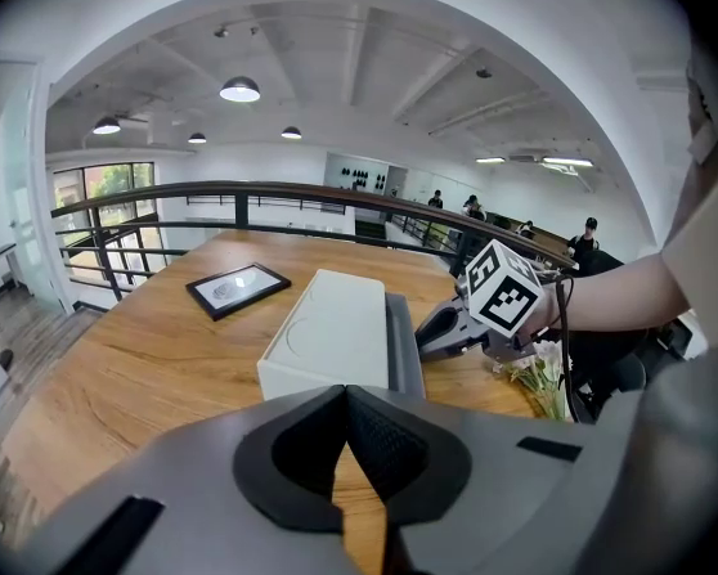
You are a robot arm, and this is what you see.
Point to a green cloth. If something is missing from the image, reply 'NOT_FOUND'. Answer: NOT_FOUND
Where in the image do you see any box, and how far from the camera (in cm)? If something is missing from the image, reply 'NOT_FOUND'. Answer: <324, 336>, 23.8cm
